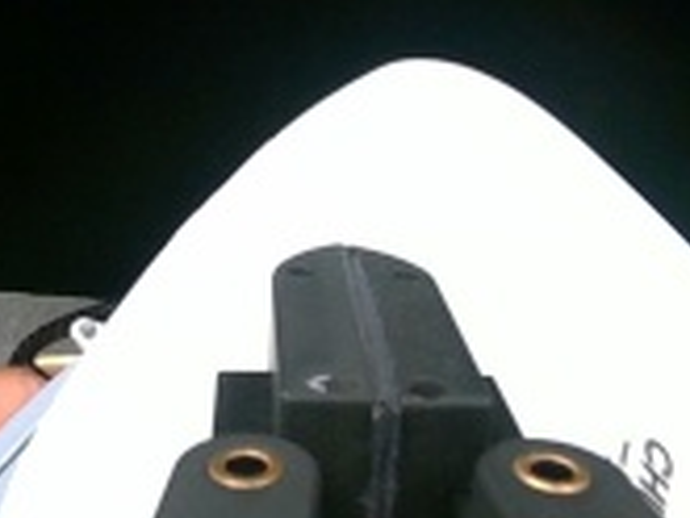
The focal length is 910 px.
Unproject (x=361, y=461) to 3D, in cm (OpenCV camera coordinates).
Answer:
(0.1, 1.8, 8.1)

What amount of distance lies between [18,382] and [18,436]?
0.251m

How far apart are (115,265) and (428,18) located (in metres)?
0.595

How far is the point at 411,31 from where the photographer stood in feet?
3.844

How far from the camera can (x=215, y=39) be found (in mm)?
1158

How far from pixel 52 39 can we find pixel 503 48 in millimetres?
585

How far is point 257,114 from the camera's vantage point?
123.0 cm

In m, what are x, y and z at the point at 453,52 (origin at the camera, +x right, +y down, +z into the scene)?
(0.138, -0.269, 1.199)

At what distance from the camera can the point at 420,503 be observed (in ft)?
0.265

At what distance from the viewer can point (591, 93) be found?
125.8 centimetres

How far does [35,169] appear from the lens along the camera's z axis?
126.7cm

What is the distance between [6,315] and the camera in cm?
164.0

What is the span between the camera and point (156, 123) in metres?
1.227

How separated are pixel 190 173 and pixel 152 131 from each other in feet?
0.271
